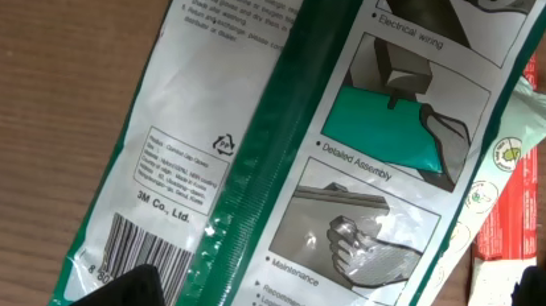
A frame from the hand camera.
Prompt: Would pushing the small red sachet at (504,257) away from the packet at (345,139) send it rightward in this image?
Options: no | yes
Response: yes

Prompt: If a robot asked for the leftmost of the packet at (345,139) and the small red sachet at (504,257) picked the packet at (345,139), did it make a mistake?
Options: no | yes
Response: no

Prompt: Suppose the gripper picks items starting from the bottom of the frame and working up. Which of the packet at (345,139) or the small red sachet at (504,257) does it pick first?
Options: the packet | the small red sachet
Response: the small red sachet

